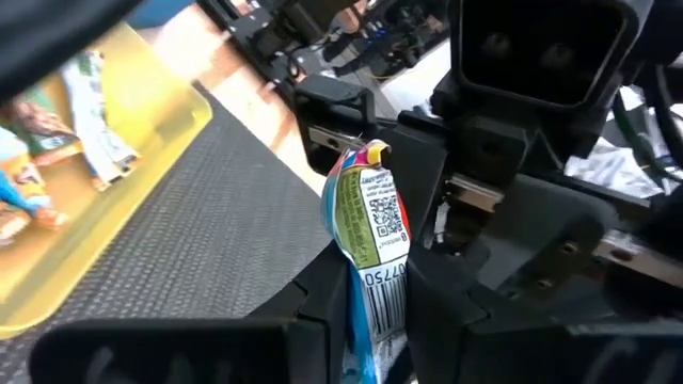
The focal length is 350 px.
How much extra depth does the spot at (514, 208) have over the granola bar at (367, 230)? Tell me briefly. Answer: It's 24 mm deeper.
Guess how far the spot at (192, 212) is from the lens. Tell me briefly. Answer: Roughly 358 mm.
So how far away from us is the spot at (480, 130) in this picture? Tell me briefly. Answer: Its depth is about 128 mm.
Estimate the distance from the camera to the spot at (401, 192). Tell me briefly. Answer: It's 130 mm away.
Is distance camera to the spot at (443, 292) smaller than 40 mm? True or false? Answer: false
Need depth of the spot at (187, 237) from the camera. Tell me briefly. Answer: It's 339 mm away.
Tell me the distance from the camera to the spot at (316, 41). Tell me briefly. Answer: About 574 mm from the camera.
I'd like to know the distance between the spot at (316, 41) and the granola bar at (367, 230). Tell me briefly. Answer: Straight line: 555 mm.
